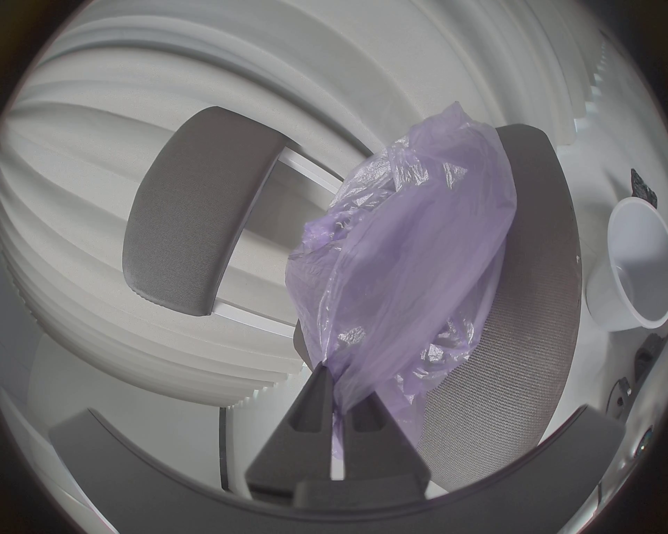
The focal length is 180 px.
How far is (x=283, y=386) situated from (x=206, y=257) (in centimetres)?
103.2

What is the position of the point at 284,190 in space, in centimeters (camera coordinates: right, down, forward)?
(-12.2, -19.1, 42.0)

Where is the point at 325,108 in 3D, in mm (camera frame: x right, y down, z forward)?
(-13, -259, 234)

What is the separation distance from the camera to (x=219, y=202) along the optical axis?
0.262m

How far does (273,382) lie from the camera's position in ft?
3.326

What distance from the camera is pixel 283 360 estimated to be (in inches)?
32.06

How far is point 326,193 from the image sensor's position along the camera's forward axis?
44.0 cm

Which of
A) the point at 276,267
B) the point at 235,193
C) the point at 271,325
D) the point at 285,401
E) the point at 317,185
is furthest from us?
the point at 285,401

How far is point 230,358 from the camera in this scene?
727 mm

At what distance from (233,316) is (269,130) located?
35.9cm

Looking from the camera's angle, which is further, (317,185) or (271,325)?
(317,185)

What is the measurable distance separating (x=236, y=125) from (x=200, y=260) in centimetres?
25.1

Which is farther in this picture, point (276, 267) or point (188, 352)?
point (188, 352)

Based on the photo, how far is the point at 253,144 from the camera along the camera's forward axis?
0.274m

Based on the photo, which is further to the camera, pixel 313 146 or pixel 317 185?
pixel 317 185

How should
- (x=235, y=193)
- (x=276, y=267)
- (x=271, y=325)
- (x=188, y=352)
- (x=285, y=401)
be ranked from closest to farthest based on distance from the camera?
(x=235, y=193) < (x=271, y=325) < (x=276, y=267) < (x=188, y=352) < (x=285, y=401)

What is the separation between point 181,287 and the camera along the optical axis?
0.236 m

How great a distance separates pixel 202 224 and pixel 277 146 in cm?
20.3

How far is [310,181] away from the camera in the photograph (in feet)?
1.336

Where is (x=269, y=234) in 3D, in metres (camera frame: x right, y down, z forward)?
(-0.167, -0.085, 0.449)

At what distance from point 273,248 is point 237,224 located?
0.192m

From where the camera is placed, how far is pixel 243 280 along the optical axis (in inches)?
20.78

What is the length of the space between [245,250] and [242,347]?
455 millimetres
